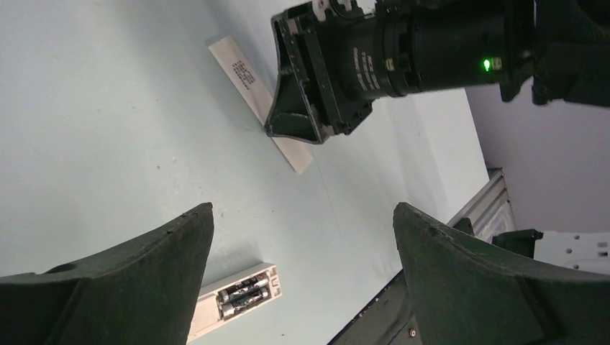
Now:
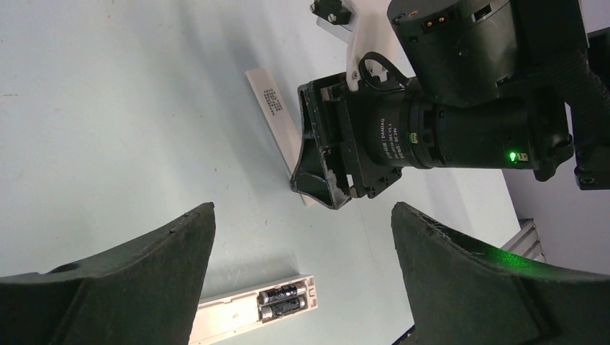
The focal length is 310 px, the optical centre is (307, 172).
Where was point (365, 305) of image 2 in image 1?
[332, 280]
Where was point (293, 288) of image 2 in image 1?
[254, 281]
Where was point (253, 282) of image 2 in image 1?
[213, 278]
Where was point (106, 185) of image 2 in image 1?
[26, 205]
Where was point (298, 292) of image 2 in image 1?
[260, 284]
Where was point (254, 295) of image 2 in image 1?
[213, 296]
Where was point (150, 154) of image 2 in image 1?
[76, 162]
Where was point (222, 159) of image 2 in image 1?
[165, 154]
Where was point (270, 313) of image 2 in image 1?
[231, 310]
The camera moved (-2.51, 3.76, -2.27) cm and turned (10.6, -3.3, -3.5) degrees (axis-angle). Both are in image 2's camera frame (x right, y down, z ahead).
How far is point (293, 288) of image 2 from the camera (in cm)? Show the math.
Match in image 1: (254, 281)
Lens distortion: small
Without the rotation = (254, 281) rotated by (-10.6, 3.3, 3.5) degrees = (260, 346)
Parallax in y = 346 − 288 = 58 px
Pixels from centre = 346 − 172 = 174 px
Depth = (focal length × move down − pixels from centre × move ahead) ÷ parallax = (310 × 3.76 − 174 × (-2.27)) ÷ 58 = (1165.6 − (-394.98)) ÷ 58 = 1560.58 ÷ 58 = 26.9 cm
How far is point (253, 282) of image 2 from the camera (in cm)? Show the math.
Match in image 1: (213, 278)
Lens distortion: small
Without the rotation = (213, 278) rotated by (-10.6, 3.3, 3.5) degrees = (217, 339)
Parallax in y = 339 − 282 = 57 px
Pixels from centre = 339 − 172 = 167 px
Depth = (focal length × move down − pixels from centre × move ahead) ÷ parallax = (310 × 3.76 − 167 × (-2.27)) ÷ 57 = (1165.6 − (-379.09)) ÷ 57 = 1544.69 ÷ 57 = 27.1 cm
